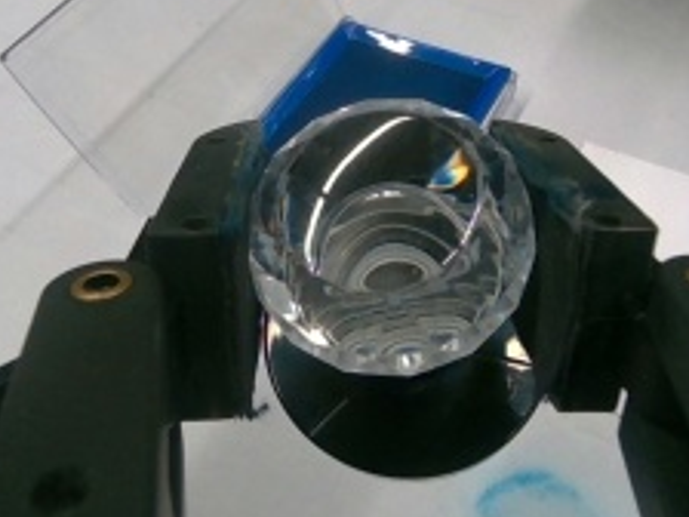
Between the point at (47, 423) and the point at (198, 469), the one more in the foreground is the point at (47, 423).
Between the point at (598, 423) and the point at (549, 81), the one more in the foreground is the point at (598, 423).
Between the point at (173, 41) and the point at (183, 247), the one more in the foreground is the point at (183, 247).
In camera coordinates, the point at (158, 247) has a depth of 0.080 meters.
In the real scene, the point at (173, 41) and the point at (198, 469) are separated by 0.156 meters, point to point.
